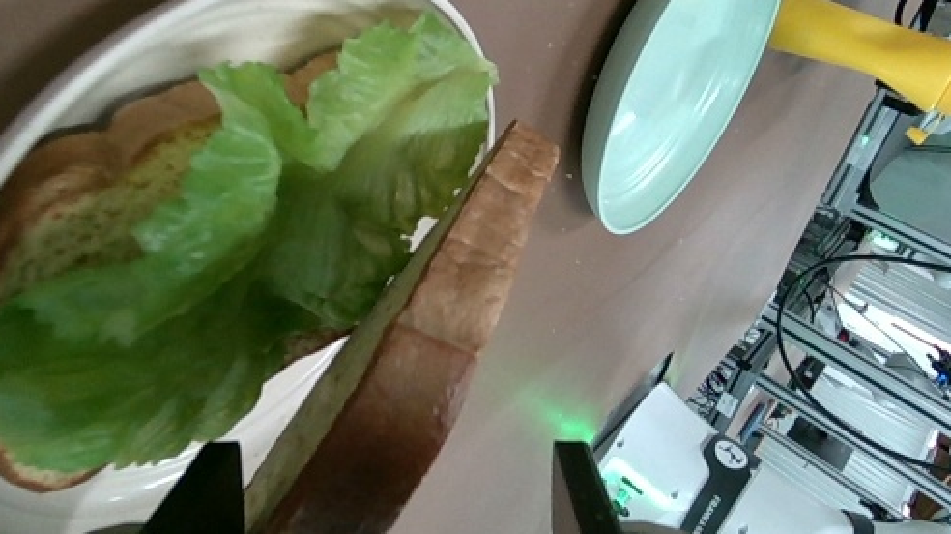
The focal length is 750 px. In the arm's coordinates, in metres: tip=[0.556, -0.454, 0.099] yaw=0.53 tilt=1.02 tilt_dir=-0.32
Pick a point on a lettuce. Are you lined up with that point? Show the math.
Lettuce: at (246, 269)
Where the gripper would land if lowered straight down: (211, 303)
Gap right in the image: about 0.014 m
Gap up in the image: about 0.000 m
Image right, in the arm's axes = (cos(yaw), sin(yaw)) = (cos(0.53), sin(0.53)) = (0.863, 0.506)
Image up, in the arm's axes = (-sin(yaw), cos(yaw)) = (-0.506, 0.863)
Move = gap right * image right + gap up * image up = 0.014 * (0.863, 0.506) + 0.000 * (-0.506, 0.863) = (0.012, 0.007) m
Goal = tip + move = (0.556, -0.454) + (0.012, 0.007) = (0.568, -0.447) m
Distance to move = sqrt(0.012^2 + 0.007^2) = 0.014 m
Lined up (within 0.02 m)? 0.014 < 0.02, so yes
